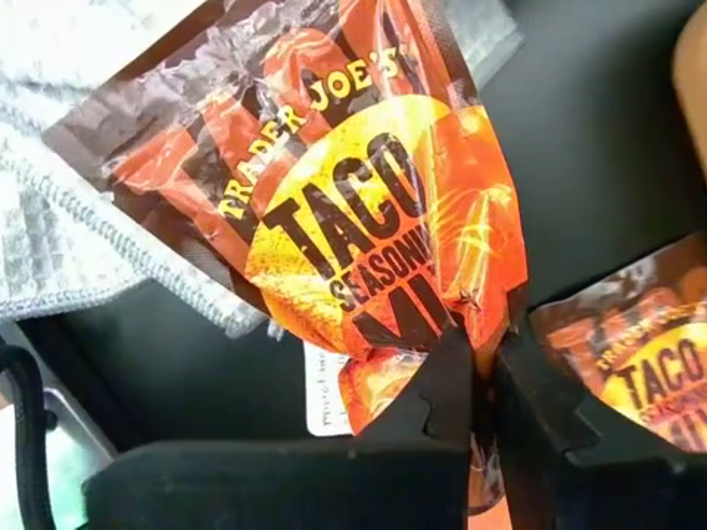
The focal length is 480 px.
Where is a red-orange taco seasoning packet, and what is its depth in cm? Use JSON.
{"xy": [286, 139], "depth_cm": 10.1}
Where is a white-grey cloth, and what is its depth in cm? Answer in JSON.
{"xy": [50, 252], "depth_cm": 16.7}
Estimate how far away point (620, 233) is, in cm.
19.1
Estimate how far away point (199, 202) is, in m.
0.104
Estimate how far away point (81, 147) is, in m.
0.101
